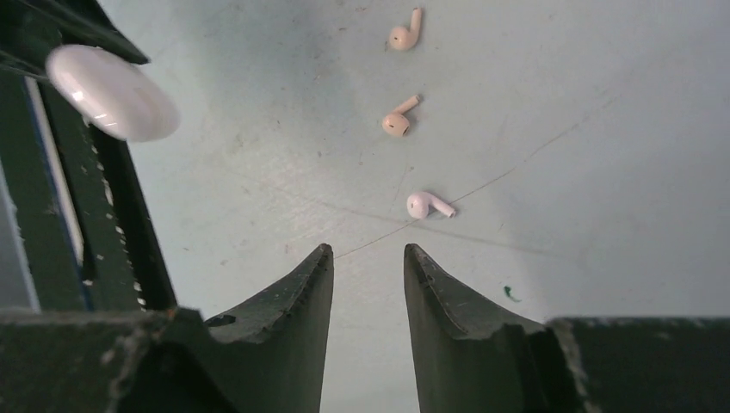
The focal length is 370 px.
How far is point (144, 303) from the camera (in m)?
0.320
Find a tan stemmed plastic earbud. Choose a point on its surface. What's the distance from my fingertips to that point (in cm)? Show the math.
Where the fingertips would meet: at (366, 251), depth ≈ 14.9 cm
Tan stemmed plastic earbud: at (404, 38), depth ≈ 24.6 cm
Forward = object depth - fingertip depth = 24.6 - 14.9 = 9.7 cm
Right of the fingertips ≈ 2.5 cm
Down from the fingertips ≈ -13.0 cm
Straight-line distance = √(forward² + right² + down²) = √(9.7² + 2.5² + (-13.0)²) = 16.4 cm
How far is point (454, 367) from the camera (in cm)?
6.2
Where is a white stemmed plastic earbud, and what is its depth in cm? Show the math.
Pixel: (419, 202)
Edges: (406, 205), (448, 205)
Apparent span = 448 - 406 = 42 px
Actual span ≈ 2.8 cm
Distance = focal length × actual span / apparent span = 370 × 2.8 / 42 = 24.7 cm
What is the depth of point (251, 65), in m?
0.295
